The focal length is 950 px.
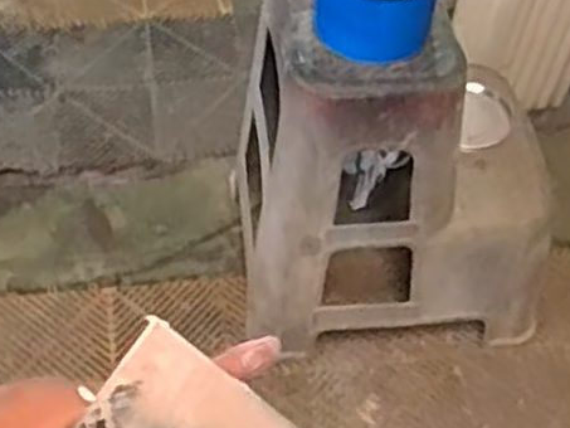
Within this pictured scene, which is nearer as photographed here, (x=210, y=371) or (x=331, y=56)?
(x=210, y=371)

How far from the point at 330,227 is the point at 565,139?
2.652 feet

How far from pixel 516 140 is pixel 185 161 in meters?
0.660

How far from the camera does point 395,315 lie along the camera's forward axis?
157.6cm

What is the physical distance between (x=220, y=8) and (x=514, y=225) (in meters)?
0.945

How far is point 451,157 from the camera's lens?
4.313ft

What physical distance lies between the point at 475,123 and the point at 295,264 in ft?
1.367

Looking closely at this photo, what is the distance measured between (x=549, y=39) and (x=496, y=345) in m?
0.582

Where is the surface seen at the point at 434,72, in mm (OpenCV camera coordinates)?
(196, -187, 1246)

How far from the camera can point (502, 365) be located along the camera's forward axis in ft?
5.416

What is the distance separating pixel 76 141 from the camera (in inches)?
74.79

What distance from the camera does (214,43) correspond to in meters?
2.057

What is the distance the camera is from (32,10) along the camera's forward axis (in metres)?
2.072

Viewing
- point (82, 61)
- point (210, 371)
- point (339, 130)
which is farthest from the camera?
point (82, 61)

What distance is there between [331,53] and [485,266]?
46.0cm

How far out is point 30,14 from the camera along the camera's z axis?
205.5 centimetres

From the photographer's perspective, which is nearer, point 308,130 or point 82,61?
point 308,130

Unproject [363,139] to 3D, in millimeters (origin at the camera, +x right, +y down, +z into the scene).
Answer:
(104, -101, 1267)

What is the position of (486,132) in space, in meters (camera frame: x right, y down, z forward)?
(0.340, -0.138, 1.611)

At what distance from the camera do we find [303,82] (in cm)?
125.0

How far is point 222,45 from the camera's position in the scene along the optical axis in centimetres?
204.9

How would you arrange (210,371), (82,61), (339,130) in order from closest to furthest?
(210,371)
(339,130)
(82,61)
